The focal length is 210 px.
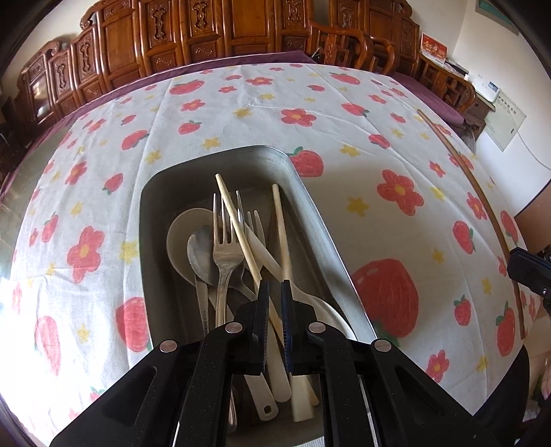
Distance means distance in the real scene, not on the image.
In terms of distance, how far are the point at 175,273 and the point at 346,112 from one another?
0.352m

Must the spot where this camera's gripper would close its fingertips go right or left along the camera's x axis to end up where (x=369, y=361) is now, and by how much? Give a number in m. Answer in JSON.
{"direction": "right", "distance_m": 0.036}

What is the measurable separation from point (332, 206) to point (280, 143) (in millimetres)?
108

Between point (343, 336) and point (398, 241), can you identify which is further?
point (398, 241)

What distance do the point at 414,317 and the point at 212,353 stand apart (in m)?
0.180

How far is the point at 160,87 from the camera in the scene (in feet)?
1.194

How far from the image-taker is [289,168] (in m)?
0.162

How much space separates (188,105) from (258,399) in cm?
41.7

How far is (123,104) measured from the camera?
33.8 centimetres

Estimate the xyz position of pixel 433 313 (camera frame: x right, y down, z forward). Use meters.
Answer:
(0.155, 0.078, 0.155)

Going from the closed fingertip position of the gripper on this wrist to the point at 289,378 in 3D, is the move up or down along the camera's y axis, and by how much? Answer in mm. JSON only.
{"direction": "down", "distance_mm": 66}

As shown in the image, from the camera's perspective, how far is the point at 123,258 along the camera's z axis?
0.169 meters

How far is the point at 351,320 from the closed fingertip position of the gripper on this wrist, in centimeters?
5.5

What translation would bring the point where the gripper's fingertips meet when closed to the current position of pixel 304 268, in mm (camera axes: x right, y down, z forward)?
(25, -6, 45)

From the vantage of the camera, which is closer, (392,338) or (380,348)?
(380,348)

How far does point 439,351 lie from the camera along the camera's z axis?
0.445ft

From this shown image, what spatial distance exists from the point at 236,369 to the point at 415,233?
0.220m

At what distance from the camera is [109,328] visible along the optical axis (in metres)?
0.135

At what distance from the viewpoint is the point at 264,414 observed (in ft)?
0.359

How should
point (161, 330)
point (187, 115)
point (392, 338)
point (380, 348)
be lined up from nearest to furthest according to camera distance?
point (380, 348)
point (161, 330)
point (392, 338)
point (187, 115)

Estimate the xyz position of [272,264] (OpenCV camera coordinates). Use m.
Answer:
(-0.002, 0.021, 0.149)

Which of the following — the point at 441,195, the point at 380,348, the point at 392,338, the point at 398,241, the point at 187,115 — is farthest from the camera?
the point at 187,115

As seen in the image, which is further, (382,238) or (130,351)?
(382,238)

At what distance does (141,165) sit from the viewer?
0.229 metres

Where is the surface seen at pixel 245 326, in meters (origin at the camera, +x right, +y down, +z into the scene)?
(-0.012, 0.038, 0.081)

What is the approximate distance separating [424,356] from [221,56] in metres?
1.290

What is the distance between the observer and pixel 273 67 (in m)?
0.412
